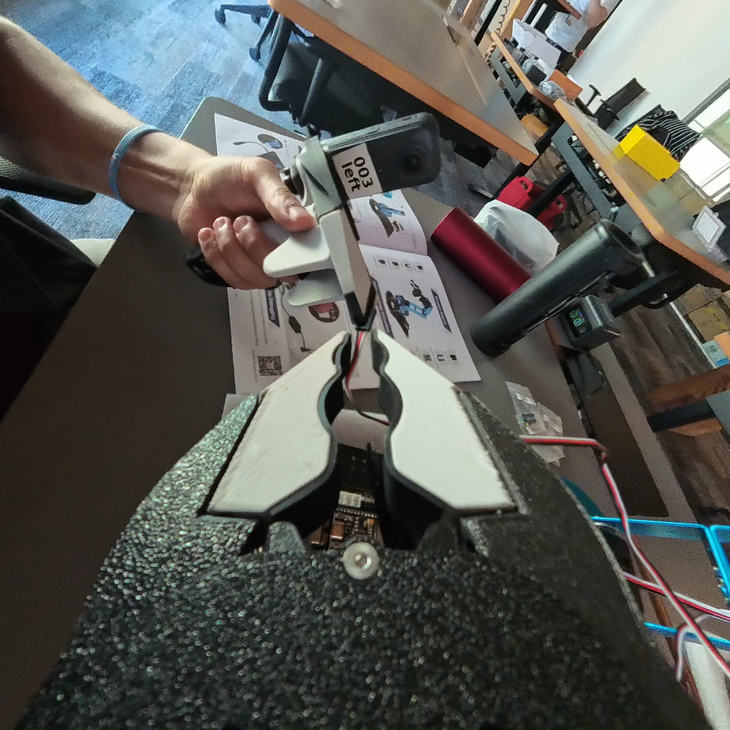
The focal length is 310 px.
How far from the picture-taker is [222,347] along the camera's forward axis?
0.264 meters

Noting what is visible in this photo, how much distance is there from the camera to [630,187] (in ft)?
4.076

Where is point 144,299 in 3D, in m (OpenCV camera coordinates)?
(-0.184, -0.055, 0.255)

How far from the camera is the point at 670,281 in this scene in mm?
1347

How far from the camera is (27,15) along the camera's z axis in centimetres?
134.9

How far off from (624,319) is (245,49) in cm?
351.8

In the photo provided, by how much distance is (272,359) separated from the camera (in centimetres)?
27.8

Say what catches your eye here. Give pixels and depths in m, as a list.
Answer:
- board [355,509]: 0.211 m
- red cylinder [478,253]: 0.451 m
- open instruction booklet [414,284]: 0.417 m
- dark table [118,355]: 0.228 m
- black cylindrical handle [553,284]: 0.325 m

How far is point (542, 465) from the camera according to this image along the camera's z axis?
72mm

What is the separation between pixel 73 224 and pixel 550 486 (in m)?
1.449

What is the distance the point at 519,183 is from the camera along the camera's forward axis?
2.354 meters

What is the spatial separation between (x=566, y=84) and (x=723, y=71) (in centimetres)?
300.6

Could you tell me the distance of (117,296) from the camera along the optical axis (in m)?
0.248

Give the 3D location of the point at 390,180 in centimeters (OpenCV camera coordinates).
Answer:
(2.1, -14.9, 24.7)

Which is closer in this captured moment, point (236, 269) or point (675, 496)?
point (236, 269)

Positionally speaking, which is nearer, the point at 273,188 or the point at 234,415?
the point at 234,415

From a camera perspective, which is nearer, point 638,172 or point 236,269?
point 236,269
